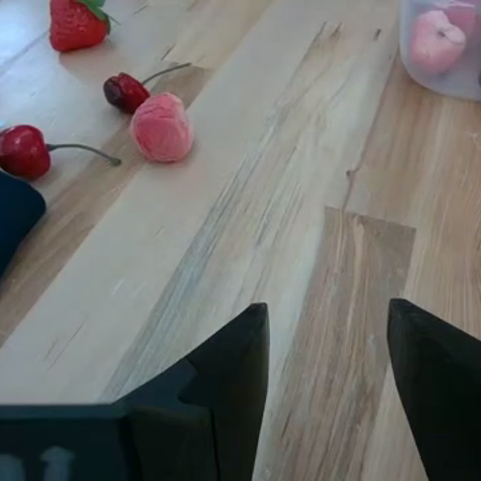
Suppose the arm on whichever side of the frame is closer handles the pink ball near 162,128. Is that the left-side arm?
Yes
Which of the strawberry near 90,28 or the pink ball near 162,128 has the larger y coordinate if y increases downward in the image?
The pink ball
